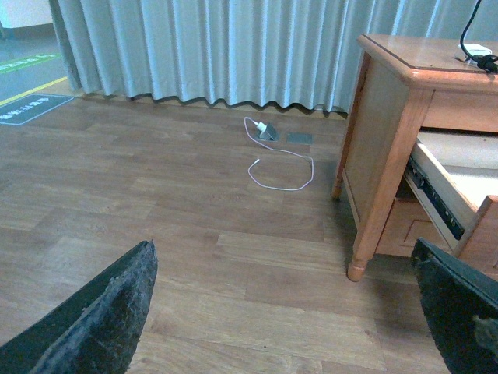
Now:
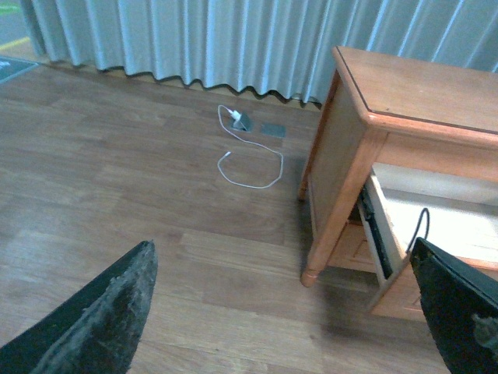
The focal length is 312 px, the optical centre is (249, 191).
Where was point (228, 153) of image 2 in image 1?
[257, 160]
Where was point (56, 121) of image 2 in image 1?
[91, 143]
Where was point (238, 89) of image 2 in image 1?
[261, 104]
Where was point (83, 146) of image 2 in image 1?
[117, 162]
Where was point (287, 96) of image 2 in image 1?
[310, 107]
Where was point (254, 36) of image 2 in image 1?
[274, 51]
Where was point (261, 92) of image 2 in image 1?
[284, 105]
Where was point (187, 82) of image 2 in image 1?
[211, 101]
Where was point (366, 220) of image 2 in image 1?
[420, 188]
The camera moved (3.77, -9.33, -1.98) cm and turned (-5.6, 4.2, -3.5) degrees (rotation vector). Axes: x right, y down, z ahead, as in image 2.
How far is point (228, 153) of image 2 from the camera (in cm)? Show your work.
Match in image 1: (257, 160)
Lens distortion: small
With the camera's turn undone = (257, 160) rotated by (5.6, -4.2, 3.5) degrees = (237, 129)
Shift in y = 129 - 153 = -24 px
Pixels from centre = 129 - 191 = -62 px
Depth = (focal length × move down - pixels from centre × move ahead) / shift = (312 × (-9.33) - (-62) × (-1.98)) / (-24) = (-2910.96 - 122.76) / (-24) = -3033.72 / (-24) = 126.4 cm
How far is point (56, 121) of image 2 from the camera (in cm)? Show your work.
Match in image 1: (91, 143)
Lens distortion: small
With the camera's turn undone = (91, 143) rotated by (5.6, -4.2, 3.5) degrees = (62, 97)
Shift in y = 97 - 121 = -24 px
Pixels from centre = 97 - 191 = -94 px
Depth = (focal length × move down - pixels from centre × move ahead) / shift = (312 × (-9.33) - (-94) × (-1.98)) / (-24) = (-2910.96 - 186.12) / (-24) = -3097.08 / (-24) = 129.0 cm
